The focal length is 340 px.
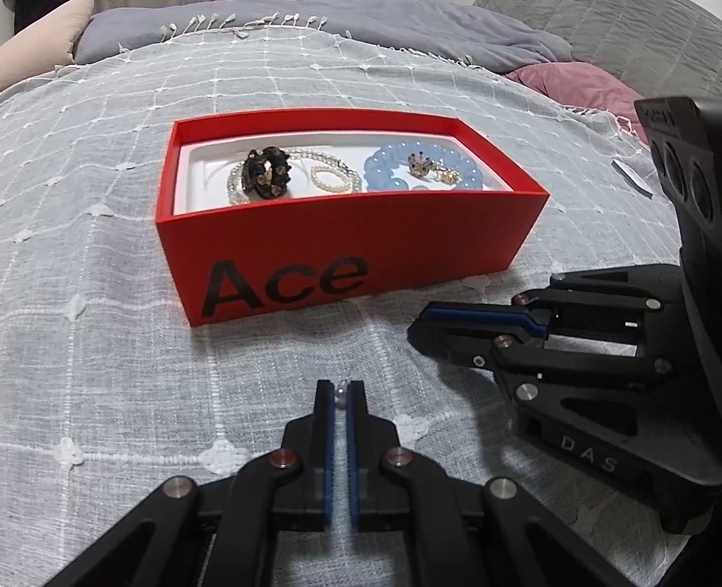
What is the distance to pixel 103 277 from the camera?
13.3 centimetres

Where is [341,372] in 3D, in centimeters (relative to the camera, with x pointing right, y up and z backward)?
(-0.8, -3.2, -13.4)

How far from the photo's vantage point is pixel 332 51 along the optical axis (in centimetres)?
51.9

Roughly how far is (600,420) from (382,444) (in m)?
0.069

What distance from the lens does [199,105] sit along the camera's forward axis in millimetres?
278

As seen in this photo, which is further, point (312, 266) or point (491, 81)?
point (491, 81)

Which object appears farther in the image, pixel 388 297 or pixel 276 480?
pixel 388 297

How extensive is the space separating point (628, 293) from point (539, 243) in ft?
0.350

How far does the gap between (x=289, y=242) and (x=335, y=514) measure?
0.097 metres

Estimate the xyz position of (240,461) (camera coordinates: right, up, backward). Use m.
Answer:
(-0.042, -0.059, -0.103)

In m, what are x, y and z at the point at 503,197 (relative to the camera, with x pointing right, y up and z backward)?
(0.065, 0.044, -0.139)

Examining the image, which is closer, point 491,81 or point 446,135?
point 446,135

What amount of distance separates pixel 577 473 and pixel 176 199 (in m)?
0.212

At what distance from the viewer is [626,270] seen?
12.7 cm

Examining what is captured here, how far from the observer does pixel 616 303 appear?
11.1 cm

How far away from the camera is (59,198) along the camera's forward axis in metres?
0.165

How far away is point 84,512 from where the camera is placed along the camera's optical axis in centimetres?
7.3

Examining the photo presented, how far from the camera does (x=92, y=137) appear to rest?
224 mm

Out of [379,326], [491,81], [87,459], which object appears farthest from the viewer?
[491,81]

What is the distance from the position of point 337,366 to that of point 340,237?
5.2 centimetres

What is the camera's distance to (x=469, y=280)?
0.594ft

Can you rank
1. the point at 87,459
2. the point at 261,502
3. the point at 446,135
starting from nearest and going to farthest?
the point at 261,502 < the point at 87,459 < the point at 446,135

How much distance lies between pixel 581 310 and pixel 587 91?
2.829 feet
